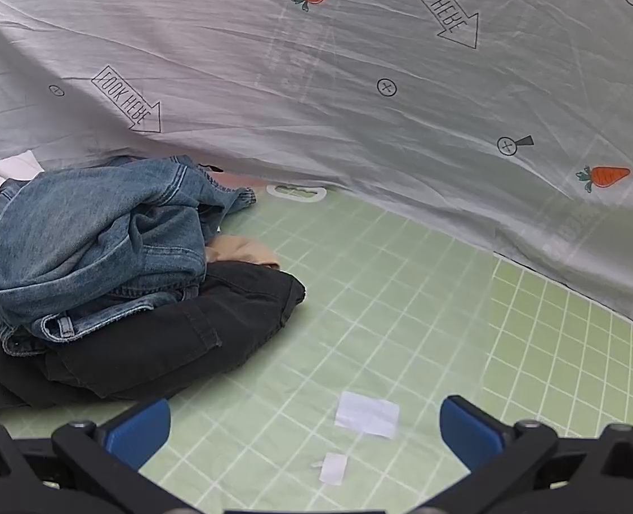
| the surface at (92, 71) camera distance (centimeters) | 54.7 |
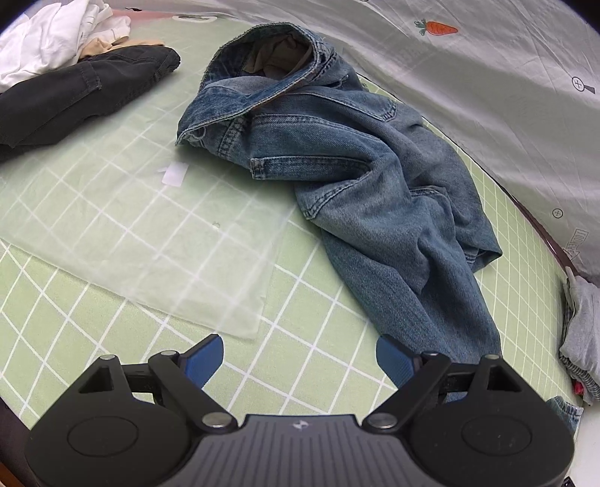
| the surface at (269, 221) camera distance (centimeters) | 25.3 |
